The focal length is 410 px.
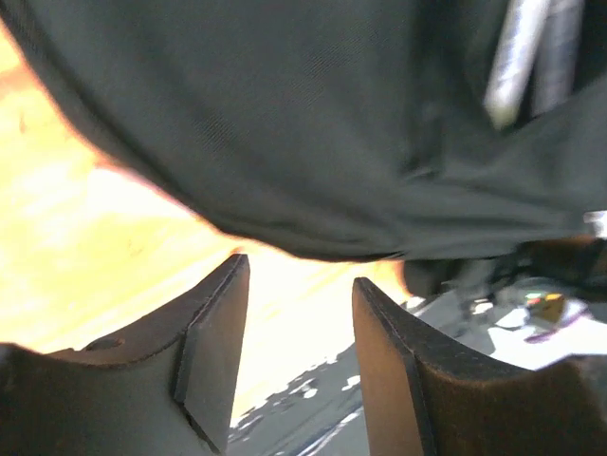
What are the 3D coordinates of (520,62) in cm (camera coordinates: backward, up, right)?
(-21.1, 8.5, 11.1)

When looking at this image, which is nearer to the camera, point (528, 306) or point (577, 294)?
point (577, 294)

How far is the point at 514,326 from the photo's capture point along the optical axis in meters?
0.425

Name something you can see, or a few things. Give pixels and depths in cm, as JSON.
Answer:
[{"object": "bag", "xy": [298, 124], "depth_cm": 18.6}]

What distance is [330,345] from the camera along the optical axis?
33.9 cm

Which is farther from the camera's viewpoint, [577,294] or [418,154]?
[577,294]

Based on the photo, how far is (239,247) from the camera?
292mm

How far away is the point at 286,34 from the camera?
0.182 metres

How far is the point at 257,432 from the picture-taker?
321 mm

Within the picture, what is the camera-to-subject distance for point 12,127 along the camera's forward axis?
0.747 ft

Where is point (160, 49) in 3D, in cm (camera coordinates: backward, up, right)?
(-16.0, 7.0, -5.6)

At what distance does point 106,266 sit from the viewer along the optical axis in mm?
258

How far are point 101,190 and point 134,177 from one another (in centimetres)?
2.1

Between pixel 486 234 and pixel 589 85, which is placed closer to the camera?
pixel 589 85

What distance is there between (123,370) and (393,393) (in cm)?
5.4

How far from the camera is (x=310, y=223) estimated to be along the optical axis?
0.204 meters

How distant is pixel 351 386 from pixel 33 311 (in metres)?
0.249

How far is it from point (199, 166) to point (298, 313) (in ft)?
0.582
